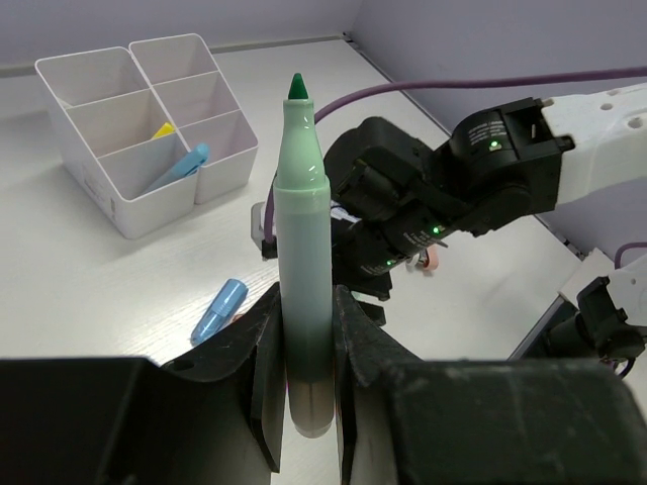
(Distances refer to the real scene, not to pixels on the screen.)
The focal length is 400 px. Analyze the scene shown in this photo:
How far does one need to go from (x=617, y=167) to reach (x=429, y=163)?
12.8 cm

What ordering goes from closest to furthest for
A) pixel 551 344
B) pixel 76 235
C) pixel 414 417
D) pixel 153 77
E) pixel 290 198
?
pixel 414 417, pixel 290 198, pixel 76 235, pixel 153 77, pixel 551 344

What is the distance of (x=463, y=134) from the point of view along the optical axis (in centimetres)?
29.6

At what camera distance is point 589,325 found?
0.49 m

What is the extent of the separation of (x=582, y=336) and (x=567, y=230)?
0.34 meters

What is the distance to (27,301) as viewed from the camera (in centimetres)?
37.8

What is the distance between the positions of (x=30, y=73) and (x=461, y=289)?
2.255 ft

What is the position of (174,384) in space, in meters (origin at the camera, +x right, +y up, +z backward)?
(-0.017, -0.016, -0.045)

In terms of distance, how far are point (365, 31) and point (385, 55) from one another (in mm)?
80

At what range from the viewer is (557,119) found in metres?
0.27

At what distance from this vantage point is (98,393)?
0.04m

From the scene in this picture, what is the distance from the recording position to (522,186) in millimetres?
271

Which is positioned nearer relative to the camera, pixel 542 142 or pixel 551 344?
pixel 542 142

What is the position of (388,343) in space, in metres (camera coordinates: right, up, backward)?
(0.014, -0.021, -0.089)

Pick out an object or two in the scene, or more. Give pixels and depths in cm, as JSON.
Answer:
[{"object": "pale-green marker", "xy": [304, 232], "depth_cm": 10.0}]

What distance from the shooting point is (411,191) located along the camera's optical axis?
29.4cm

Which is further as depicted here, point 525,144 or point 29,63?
point 29,63

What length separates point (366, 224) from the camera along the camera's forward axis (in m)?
0.35
